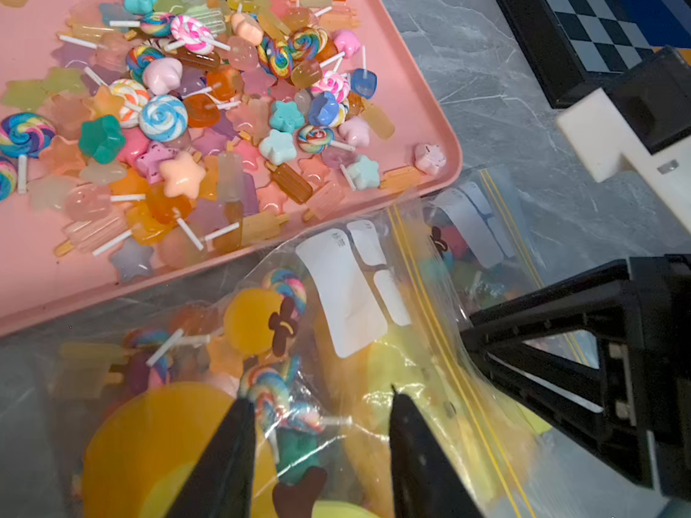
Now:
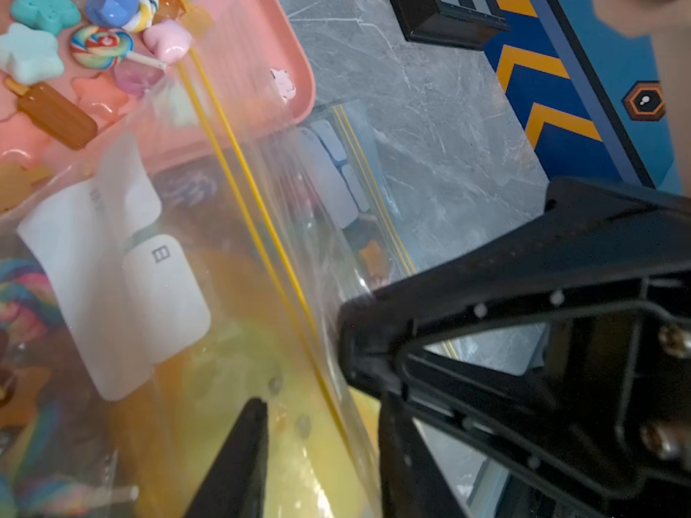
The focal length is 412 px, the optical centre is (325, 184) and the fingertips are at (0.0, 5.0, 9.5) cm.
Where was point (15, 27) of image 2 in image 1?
[273, 131]
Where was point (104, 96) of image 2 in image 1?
[316, 170]
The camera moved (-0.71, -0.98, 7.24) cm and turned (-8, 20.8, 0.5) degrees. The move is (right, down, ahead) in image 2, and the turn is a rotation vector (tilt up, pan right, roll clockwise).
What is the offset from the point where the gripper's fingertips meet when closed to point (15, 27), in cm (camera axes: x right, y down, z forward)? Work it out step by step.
Same point in image 1: (273, 131)
Lens distortion: small
Corrected for the turn = (273, 131) rotated by (8, -20.8, -0.5) degrees = (100, 61)
Parallax in x = 100 − 15 = 85 px
Pixels from centre = 100 − 325 = -225 px
Depth = (focal length × move right − pixels from centre × move ahead) / parallax = (412 × (-0.71) − (-225) × 7.24) / 85 = (-292.52 − (-1629)) / 85 = 1336.48 / 85 = 15.7 cm
Right of the camera ≈ -11.8 cm
Down from the camera ≈ -5.6 cm
From the fingertips = (right, down, depth) − fingertips = (-11.8, -5.6, 15.7) − (0.0, 5.0, 9.5) = (-11.8, -10.6, 6.2) cm
Between the fingers? no
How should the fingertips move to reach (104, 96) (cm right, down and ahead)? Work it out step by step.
Same point in image 1: (316, 170)
Lens distortion: small
Corrected for the turn = (316, 170) rotated by (8, -20.8, -0.5) degrees = (156, 108)
Parallax in x = 156 − 104 = 52 px
Pixels from centre = 156 − 325 = -169 px
Depth = (focal length × move right − pixels from centre × move ahead) / parallax = (412 × (-0.71) − (-169) × 7.24) / 52 = (-292.52 − (-1223.56)) / 52 = 931.04 / 52 = 17.9 cm
Right of the camera ≈ -9.6 cm
Down from the camera ≈ -3.6 cm
From the fingertips = (right, down, depth) − fingertips = (-9.6, -3.6, 17.9) − (0.0, 5.0, 9.5) = (-9.6, -8.6, 8.4) cm
Between the fingers? no
